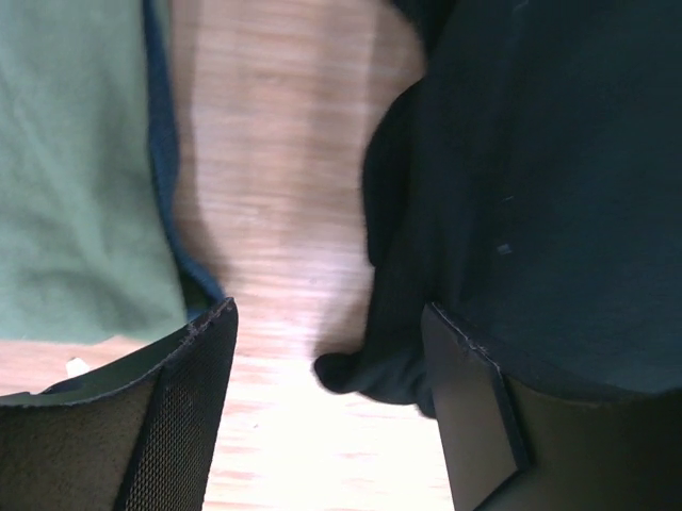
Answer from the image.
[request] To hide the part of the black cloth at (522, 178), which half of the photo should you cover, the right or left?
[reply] Right.
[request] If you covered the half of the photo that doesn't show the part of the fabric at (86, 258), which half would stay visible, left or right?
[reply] Left.
